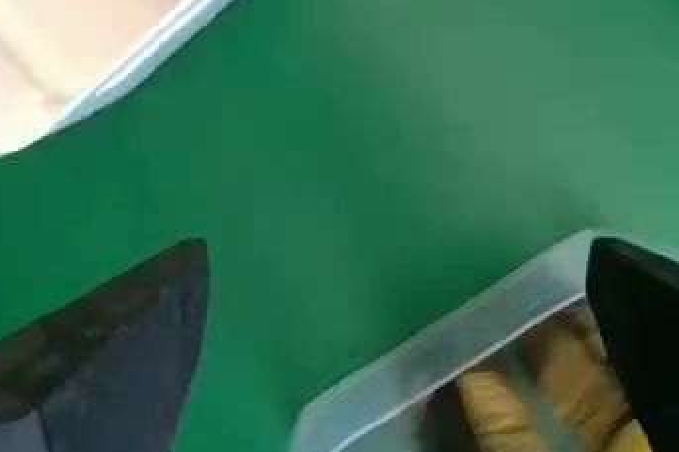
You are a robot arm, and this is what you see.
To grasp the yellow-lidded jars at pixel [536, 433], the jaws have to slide right.
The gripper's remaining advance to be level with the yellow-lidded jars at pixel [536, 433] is 5.8 cm.
